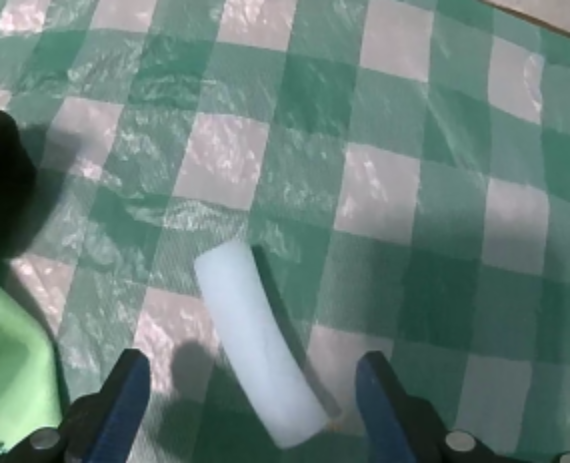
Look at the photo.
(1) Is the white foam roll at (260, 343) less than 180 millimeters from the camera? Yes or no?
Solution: yes
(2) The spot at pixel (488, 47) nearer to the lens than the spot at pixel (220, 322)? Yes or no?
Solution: no
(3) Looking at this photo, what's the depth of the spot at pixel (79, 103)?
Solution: roughly 152 millimeters
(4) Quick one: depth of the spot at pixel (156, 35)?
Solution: roughly 156 millimeters
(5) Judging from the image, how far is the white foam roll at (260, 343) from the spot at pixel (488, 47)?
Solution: roughly 160 millimeters
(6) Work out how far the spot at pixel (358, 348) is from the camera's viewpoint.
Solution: roughly 137 millimeters
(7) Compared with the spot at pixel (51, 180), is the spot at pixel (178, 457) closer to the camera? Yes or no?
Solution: yes
